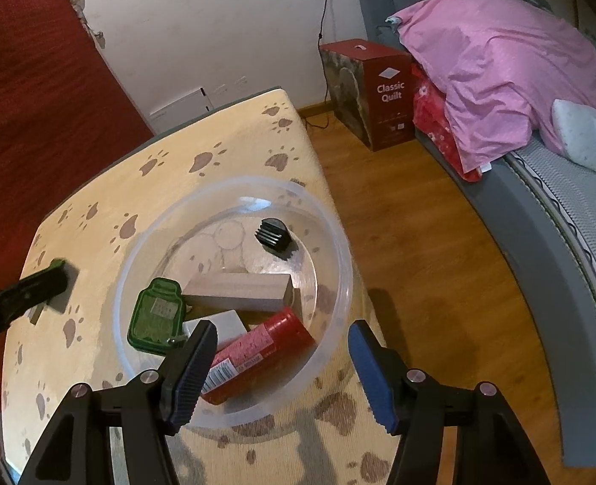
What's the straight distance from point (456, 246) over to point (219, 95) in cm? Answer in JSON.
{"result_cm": 157.1}
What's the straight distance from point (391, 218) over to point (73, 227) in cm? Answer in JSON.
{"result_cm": 108.6}
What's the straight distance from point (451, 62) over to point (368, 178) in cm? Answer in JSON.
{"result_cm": 69.7}
